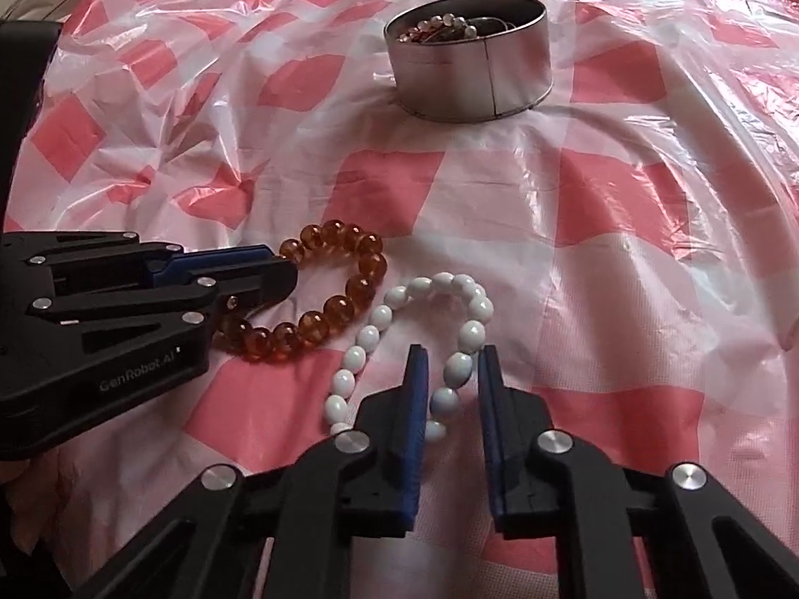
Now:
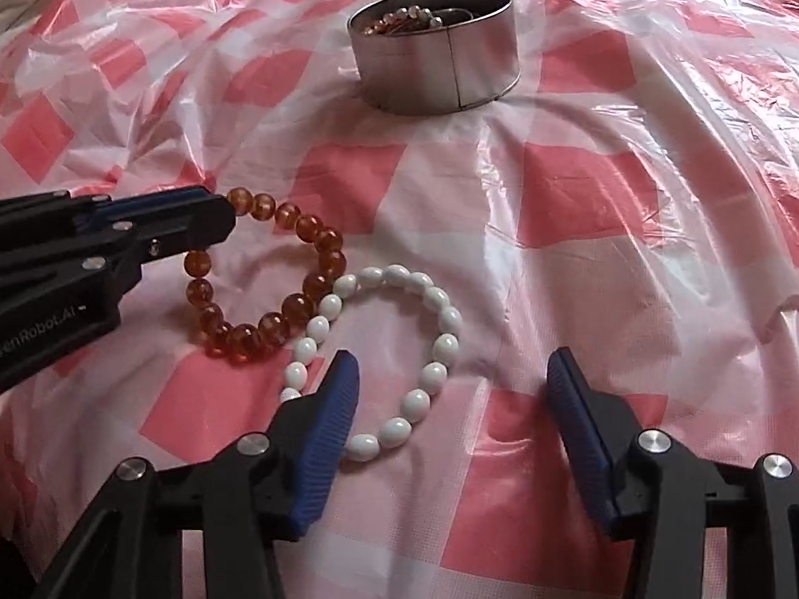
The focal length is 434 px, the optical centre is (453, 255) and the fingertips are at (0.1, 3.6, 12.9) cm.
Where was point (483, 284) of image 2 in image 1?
[522, 288]
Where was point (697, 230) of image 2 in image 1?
[725, 241]
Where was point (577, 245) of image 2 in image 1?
[611, 254]
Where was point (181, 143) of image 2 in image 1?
[215, 146]
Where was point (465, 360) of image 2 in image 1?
[507, 360]
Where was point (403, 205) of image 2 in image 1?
[443, 211]
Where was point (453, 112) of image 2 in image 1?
[488, 120]
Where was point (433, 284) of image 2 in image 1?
[475, 288]
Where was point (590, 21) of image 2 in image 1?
[620, 31]
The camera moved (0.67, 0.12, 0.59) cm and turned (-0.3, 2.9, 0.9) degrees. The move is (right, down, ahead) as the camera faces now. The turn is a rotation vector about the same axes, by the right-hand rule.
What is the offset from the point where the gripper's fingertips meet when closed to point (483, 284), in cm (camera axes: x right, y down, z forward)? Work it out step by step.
Match in image 1: (522, 288)
Lens distortion: too large to triangulate
Estimated depth: about 14.2 cm
Right of the camera = (x - centre x) * depth / focal length = (483 - 453) * 14.2 / 434 = 1.0 cm
Down from the camera = (y - centre y) * depth / focal length = (284 - 255) * 14.2 / 434 = 0.9 cm
From the fingertips = (right, down, depth) - fingertips = (1.0, 0.9, 14.2) - (0.1, 3.6, 12.9) = (0.9, -2.7, 1.3) cm
Between the fingers? no
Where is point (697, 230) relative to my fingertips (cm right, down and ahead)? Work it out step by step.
Match in image 1: (725, 241)
Lens distortion: too large to triangulate
Estimated depth: about 13.9 cm
Right of the camera: about 8.8 cm
Down from the camera: about -0.9 cm
From the fingertips = (right, down, depth) - fingertips = (8.8, -0.9, 13.9) - (0.1, 3.6, 12.9) = (8.7, -4.5, 1.0) cm
Between the fingers? no
